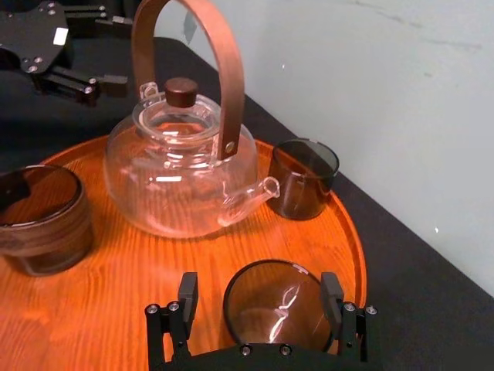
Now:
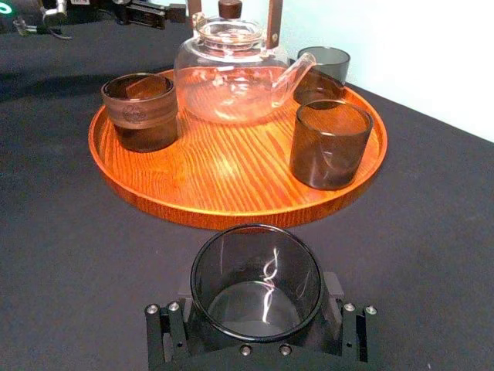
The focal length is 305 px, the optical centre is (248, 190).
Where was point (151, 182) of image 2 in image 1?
[13, 346]
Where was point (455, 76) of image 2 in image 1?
[469, 211]
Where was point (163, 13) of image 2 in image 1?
[91, 89]
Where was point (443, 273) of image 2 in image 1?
out of view
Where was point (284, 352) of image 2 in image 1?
on the gripper
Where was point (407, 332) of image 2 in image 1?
out of view
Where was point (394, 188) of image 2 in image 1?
out of view
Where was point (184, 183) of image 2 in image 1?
[63, 352]
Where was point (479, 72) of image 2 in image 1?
out of view
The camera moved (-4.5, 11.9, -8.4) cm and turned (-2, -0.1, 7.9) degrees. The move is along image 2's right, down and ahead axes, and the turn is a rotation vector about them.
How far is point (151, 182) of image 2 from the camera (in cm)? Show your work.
In image 1: (13, 346)
Lens distortion: small
With the camera's turn undone = (13, 346) rotated by (2, 0.1, -7.9) degrees = (41, 363)
Shift in y = 363 - 182 = 181 px
Pixels from centre = 363 - 190 = 173 px
Depth = (focal length * move down - pixels from centre * move ahead) / shift = (305 * 11.9 - 173 * (-8.4)) / 181 = (3629.5 - (-1453.2)) / 181 = 5082.7 / 181 = 28.1 cm
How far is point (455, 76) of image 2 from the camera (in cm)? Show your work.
In image 1: (469, 211)
Lens distortion: small
With the camera's turn undone = (469, 211) rotated by (2, 0.1, -7.9) degrees = (470, 170)
Shift in y = 170 - 76 = 94 px
Pixels from centre = 170 - 190 = -20 px
Depth = (focal length * move down - pixels from centre * move ahead) / shift = (305 * 11.9 - (-20) * (-8.4)) / 94 = (3629.5 - 168) / 94 = 3461.5 / 94 = 36.8 cm
